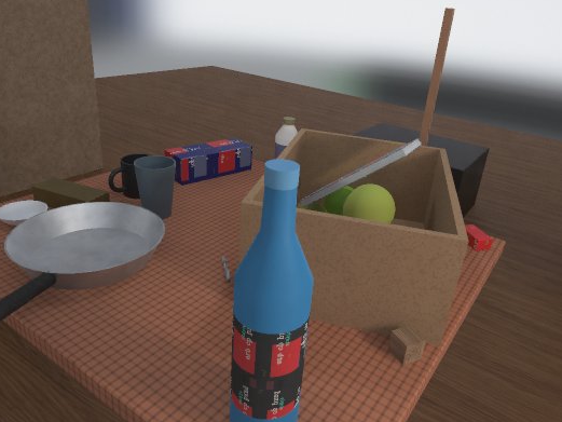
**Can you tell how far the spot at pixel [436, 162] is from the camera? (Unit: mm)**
929 millimetres

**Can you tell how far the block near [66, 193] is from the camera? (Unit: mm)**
924 millimetres

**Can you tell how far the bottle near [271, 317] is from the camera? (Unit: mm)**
421 millimetres

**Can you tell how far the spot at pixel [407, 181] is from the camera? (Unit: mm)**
961 millimetres

